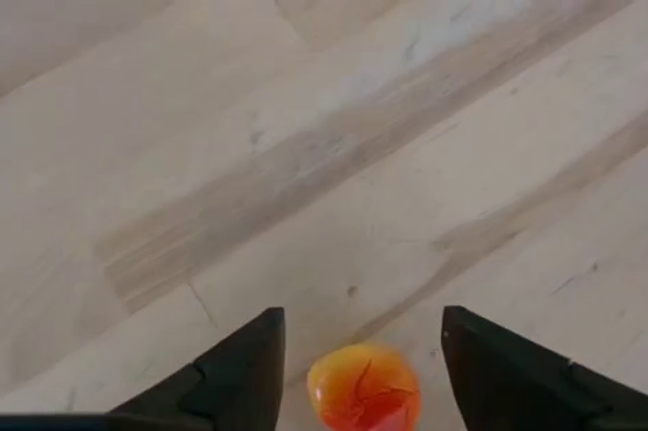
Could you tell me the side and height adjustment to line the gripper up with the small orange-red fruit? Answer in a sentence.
The move is 0.1 inches to the right and 0.8 inches down.
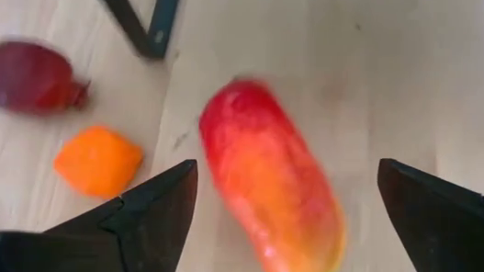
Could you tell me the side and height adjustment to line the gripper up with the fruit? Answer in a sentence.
The move is 0.2 inches to the left and 0.8 inches down.
